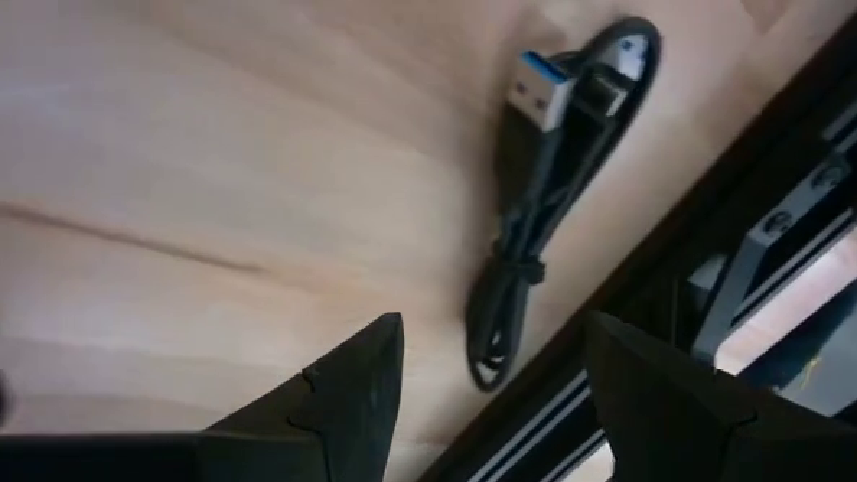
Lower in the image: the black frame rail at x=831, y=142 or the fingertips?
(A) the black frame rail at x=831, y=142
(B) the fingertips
B
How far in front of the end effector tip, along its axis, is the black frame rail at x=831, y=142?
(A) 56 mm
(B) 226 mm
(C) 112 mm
A
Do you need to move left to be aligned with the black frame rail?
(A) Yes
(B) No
B
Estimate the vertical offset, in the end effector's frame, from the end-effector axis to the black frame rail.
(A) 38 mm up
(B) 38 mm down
A
